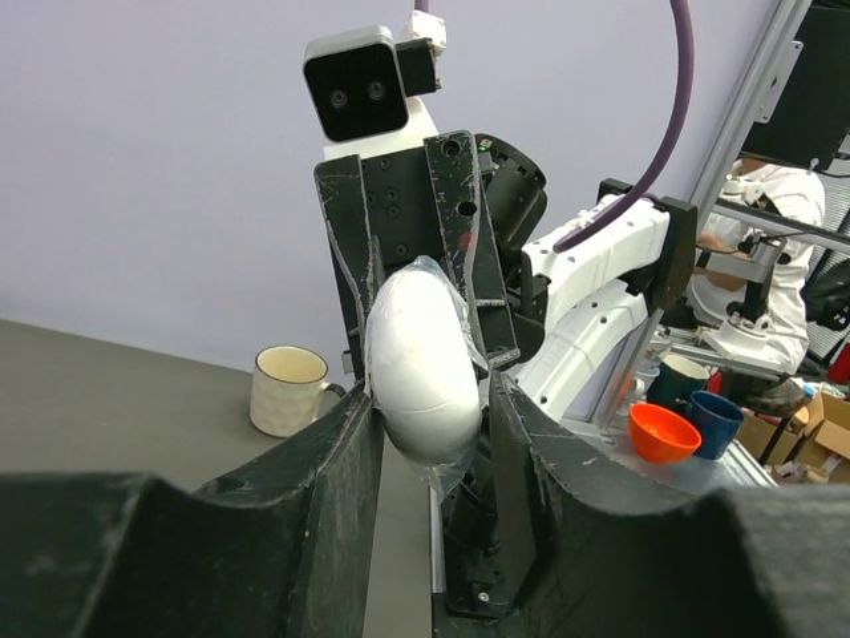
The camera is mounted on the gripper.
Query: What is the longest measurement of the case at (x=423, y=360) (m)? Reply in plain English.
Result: Taking its longest dimension, the case at (x=423, y=360) measures about 0.052 meters.
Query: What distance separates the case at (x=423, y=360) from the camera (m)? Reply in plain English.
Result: From the viewpoint of this photo, the case at (x=423, y=360) is 0.116 meters away.
